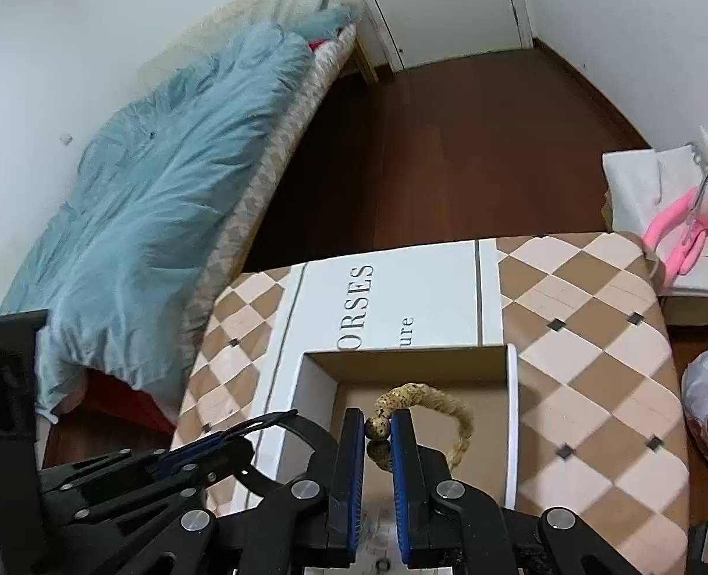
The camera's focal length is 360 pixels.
| Euclidean distance the point at column 111, row 359 to the point at column 252, row 296 (centimetres) | 24.0 |
| closest to lens, the point at column 523, row 498 or the point at column 111, row 359 | point at column 523, row 498 |
| the point at column 252, row 296 minus the point at column 598, row 471 depth (centimetres) | 28.7 |
